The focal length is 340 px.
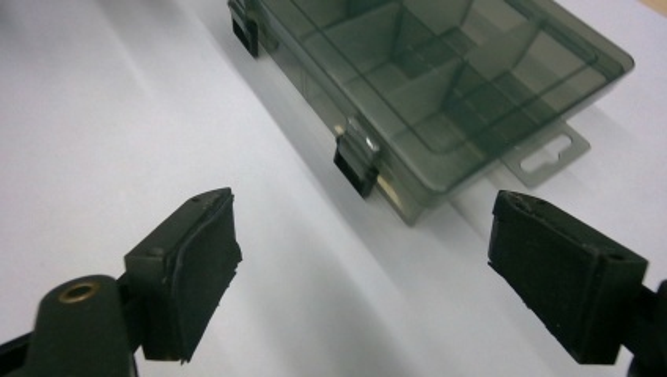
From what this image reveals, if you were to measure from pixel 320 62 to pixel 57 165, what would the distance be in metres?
0.148

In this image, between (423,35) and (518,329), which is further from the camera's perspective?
(423,35)

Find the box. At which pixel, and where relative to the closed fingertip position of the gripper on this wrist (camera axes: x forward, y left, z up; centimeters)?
(439, 87), offset (6.1, -4.6, 5.8)

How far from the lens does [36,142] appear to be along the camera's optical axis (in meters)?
0.185

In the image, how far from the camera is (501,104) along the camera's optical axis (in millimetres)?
159

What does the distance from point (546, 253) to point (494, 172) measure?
12.3 cm

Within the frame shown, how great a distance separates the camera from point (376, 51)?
0.203 metres

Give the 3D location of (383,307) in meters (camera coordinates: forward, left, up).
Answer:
(0.154, -0.023, -0.054)

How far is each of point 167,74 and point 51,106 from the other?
2.61 inches

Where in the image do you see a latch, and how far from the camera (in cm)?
(357, 165), 15.7 cm

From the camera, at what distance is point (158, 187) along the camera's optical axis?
0.576 feet

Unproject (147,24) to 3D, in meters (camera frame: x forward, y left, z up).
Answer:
(0.228, 0.125, 0.110)

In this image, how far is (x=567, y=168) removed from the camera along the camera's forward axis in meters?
0.190

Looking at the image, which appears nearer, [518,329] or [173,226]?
[173,226]

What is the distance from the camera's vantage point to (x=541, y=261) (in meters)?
0.076

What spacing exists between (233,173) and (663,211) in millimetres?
229

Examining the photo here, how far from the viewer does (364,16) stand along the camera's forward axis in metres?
0.175

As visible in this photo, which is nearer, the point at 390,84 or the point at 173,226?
the point at 173,226

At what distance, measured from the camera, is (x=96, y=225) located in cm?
16.6
